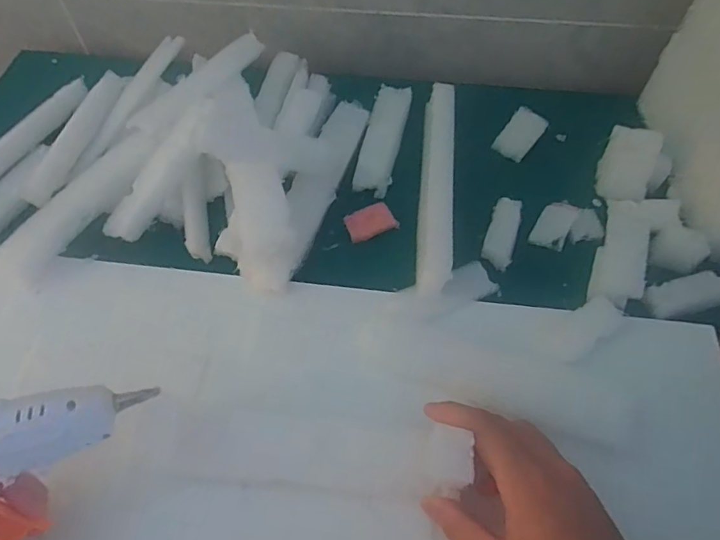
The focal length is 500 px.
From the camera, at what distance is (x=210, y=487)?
32.0 centimetres

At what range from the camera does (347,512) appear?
31.3 centimetres

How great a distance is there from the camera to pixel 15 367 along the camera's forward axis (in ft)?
1.185

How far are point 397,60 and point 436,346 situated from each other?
367 mm

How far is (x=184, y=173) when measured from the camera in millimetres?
417

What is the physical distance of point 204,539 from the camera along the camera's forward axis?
0.306 m

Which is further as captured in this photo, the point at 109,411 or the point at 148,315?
the point at 148,315

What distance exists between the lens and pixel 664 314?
1.267 feet

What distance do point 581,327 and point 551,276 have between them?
0.054 m

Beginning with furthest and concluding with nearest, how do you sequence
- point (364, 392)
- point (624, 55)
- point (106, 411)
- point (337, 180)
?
1. point (624, 55)
2. point (337, 180)
3. point (364, 392)
4. point (106, 411)

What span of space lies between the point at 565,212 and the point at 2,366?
46.2 cm

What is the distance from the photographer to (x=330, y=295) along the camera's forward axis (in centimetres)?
39.0

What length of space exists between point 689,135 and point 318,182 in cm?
32.7

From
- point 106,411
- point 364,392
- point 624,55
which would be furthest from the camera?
point 624,55

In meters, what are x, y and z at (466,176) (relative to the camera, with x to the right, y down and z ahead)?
(0.093, -0.081, 0.435)

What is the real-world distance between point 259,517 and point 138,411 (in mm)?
111

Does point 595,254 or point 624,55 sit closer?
point 595,254

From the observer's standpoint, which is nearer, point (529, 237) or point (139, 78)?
point (529, 237)

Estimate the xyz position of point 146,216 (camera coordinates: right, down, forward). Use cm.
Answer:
(-17.6, -4.4, 41.2)

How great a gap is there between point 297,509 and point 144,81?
16.03 inches

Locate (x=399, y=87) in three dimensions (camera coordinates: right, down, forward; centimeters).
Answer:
(4.1, -18.9, 51.9)

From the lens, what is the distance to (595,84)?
54.5cm

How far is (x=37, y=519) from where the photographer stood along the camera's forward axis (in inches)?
10.52
